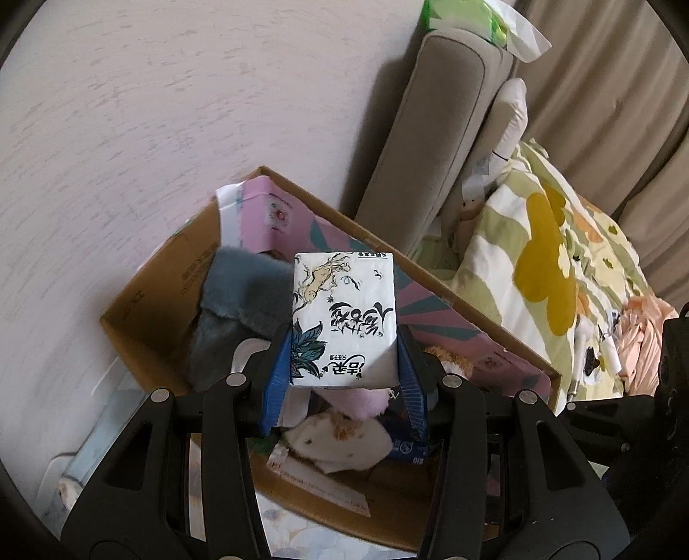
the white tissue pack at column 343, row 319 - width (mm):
44
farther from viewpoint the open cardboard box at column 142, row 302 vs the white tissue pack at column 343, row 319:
open cardboard box
